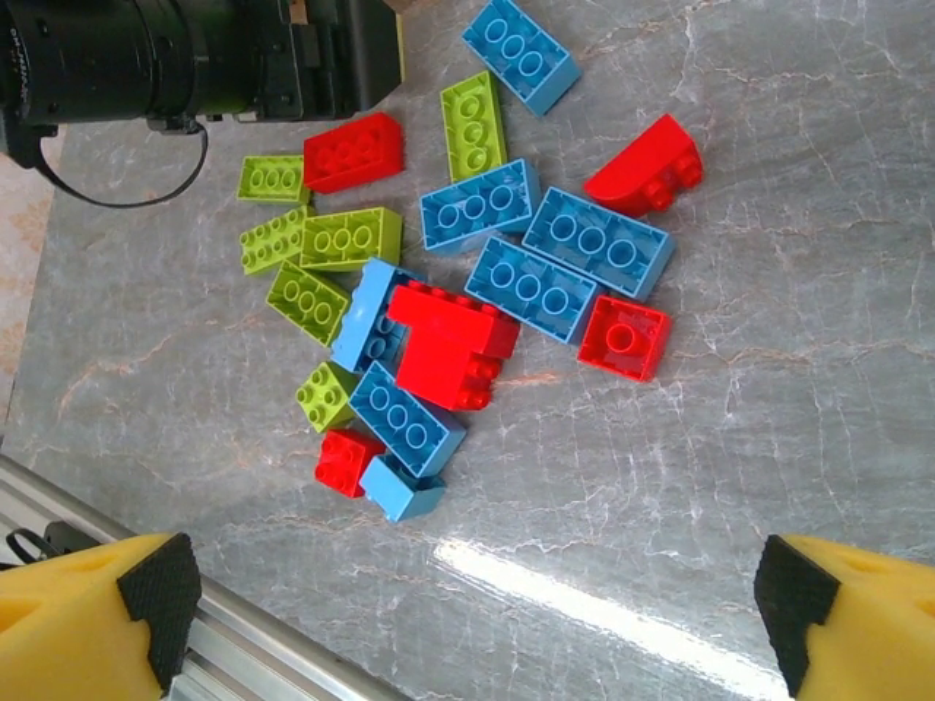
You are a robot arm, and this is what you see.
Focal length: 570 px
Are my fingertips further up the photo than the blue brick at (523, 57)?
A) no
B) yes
A) no

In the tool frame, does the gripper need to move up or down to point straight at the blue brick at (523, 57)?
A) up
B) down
A) up

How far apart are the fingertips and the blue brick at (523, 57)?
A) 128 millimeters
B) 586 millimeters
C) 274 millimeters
C) 274 millimeters

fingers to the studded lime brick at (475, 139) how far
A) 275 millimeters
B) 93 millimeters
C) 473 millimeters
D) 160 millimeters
A) 275 millimeters

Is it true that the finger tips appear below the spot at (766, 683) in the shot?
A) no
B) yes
A) no

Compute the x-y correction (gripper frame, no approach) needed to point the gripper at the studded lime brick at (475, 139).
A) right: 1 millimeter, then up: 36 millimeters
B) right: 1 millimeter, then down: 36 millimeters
A) right: 1 millimeter, then up: 36 millimeters

